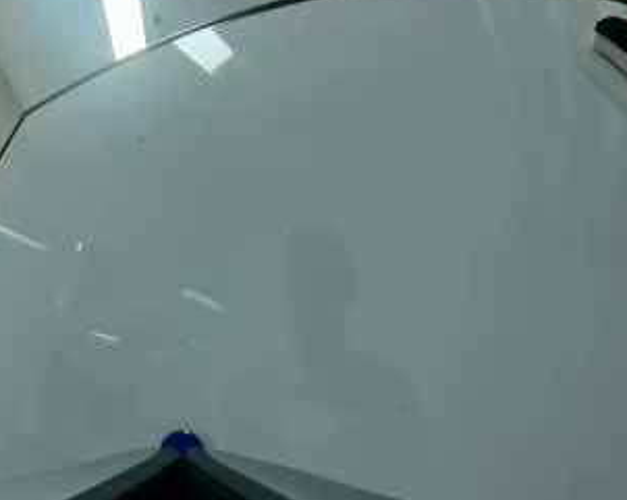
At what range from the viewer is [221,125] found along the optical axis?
0.299m

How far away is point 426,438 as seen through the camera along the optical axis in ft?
0.513

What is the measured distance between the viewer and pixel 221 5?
163.1cm

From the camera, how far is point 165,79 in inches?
14.80

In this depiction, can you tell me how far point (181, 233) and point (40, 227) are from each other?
0.702ft

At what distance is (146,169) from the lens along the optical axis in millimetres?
287

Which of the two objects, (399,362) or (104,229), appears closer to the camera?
(399,362)

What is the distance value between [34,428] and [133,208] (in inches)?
8.88

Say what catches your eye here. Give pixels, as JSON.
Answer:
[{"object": "magnet", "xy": [181, 442]}]

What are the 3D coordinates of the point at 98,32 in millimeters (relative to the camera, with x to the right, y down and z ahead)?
(-1274, -1570, 1605)

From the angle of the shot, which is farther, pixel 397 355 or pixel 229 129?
pixel 229 129

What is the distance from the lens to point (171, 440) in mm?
158

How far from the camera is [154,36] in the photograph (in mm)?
1719

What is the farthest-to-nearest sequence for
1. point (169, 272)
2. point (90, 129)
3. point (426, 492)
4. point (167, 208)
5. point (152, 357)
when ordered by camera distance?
1. point (90, 129)
2. point (167, 208)
3. point (169, 272)
4. point (152, 357)
5. point (426, 492)

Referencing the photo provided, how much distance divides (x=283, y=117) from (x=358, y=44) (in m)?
0.135

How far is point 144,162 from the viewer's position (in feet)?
0.962

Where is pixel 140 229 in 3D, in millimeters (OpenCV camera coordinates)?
(-149, -22, 248)

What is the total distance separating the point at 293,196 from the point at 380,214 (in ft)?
0.209
